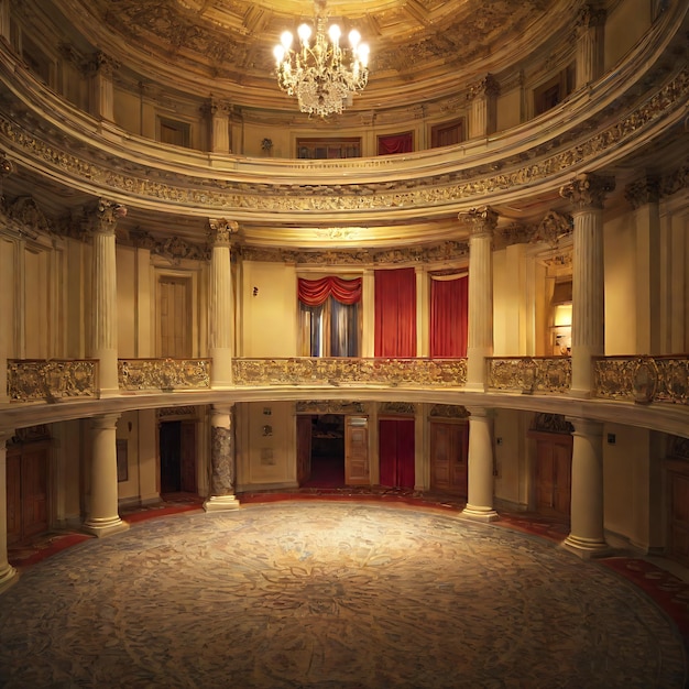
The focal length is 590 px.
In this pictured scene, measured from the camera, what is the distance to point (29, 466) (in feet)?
39.6

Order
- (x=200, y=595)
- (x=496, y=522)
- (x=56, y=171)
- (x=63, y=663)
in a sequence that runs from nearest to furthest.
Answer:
(x=63, y=663), (x=200, y=595), (x=56, y=171), (x=496, y=522)

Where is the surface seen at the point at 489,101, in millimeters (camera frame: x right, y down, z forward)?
(3321, -5569, 13500)

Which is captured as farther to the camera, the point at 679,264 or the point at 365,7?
the point at 365,7

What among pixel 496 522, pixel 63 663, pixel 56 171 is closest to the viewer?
pixel 63 663

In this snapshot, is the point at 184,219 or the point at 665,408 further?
the point at 184,219

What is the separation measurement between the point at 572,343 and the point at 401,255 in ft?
21.9

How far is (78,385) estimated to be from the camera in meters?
11.2

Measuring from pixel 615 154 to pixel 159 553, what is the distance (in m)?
10.8

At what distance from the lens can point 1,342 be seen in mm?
9031

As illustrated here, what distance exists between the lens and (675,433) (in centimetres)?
792

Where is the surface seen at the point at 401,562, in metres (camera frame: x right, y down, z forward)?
(1.01, 3.91, 10.53)

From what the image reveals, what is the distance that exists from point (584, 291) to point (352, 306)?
765 cm

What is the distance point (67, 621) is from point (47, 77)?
992 centimetres

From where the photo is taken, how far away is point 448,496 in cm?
1555

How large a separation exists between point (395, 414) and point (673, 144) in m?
9.56

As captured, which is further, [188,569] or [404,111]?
[404,111]

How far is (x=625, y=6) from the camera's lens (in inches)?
402

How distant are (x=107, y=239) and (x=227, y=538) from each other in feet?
21.7

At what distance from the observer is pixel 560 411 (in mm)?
10953

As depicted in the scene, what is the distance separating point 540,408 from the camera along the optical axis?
11.5 meters

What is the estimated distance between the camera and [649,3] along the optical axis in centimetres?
973

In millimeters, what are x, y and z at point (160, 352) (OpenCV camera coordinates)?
(-4755, 213, 15172)
